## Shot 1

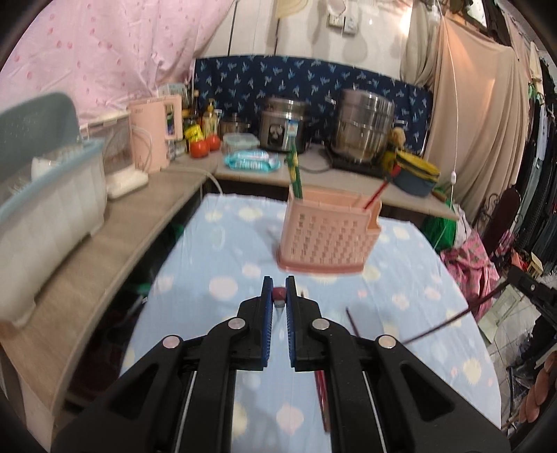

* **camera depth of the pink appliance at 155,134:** 0.542 m
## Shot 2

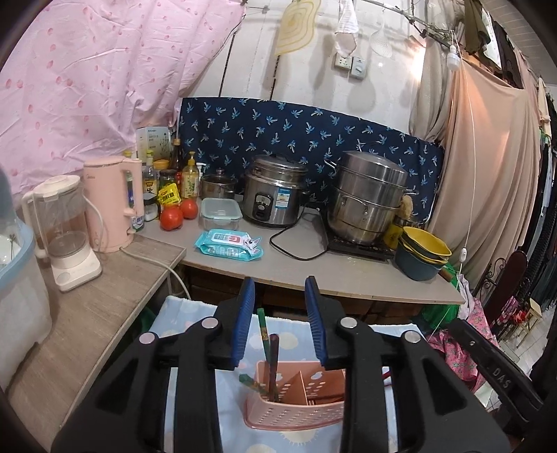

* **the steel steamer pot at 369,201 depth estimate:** 0.694 m
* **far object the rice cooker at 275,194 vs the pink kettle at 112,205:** the rice cooker
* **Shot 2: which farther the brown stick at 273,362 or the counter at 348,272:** the counter
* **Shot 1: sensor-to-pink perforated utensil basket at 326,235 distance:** 0.355 m
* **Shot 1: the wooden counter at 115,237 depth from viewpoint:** 0.330 m
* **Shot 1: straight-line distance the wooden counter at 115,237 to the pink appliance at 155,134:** 0.378 m
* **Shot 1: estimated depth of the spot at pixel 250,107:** 1.106 m
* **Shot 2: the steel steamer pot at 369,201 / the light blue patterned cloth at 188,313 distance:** 0.647 m
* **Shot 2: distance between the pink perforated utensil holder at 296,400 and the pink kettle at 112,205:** 0.565 m
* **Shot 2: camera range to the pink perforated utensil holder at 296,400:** 0.215 m
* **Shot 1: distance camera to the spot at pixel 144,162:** 0.559 m
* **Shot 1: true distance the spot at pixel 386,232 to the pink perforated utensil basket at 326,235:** 0.314 m
